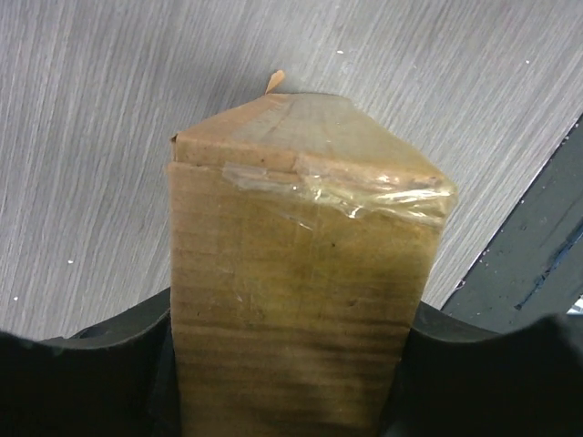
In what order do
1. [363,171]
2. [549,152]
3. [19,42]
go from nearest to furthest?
[363,171] → [19,42] → [549,152]

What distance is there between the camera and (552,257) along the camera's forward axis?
0.288 meters

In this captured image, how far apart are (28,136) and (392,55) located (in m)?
0.239

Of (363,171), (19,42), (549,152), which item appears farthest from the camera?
(549,152)

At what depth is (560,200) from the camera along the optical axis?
0.271 m

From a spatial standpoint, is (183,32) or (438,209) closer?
(438,209)

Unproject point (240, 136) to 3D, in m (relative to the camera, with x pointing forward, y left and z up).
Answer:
(0.069, 0.010, 0.016)

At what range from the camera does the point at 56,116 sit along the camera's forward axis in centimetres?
22.5

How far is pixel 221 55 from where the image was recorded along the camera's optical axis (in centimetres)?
21.9

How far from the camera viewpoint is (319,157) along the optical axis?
6.4cm

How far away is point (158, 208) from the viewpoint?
0.252 m

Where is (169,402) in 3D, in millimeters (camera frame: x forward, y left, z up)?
(79, 27, -41)

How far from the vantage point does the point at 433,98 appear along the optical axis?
0.776 ft

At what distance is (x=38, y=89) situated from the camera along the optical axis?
0.718 feet

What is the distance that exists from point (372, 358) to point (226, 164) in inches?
2.04

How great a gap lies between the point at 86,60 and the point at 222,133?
200 millimetres

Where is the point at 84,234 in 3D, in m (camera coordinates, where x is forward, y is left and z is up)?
(0.255, 0.149, -0.010)

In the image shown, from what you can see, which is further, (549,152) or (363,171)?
(549,152)

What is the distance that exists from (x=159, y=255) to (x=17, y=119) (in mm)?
124

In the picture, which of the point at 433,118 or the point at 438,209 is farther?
the point at 433,118

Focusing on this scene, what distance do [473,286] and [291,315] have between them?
0.268 meters

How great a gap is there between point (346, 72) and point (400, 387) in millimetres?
200

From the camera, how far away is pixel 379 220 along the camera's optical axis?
66 mm
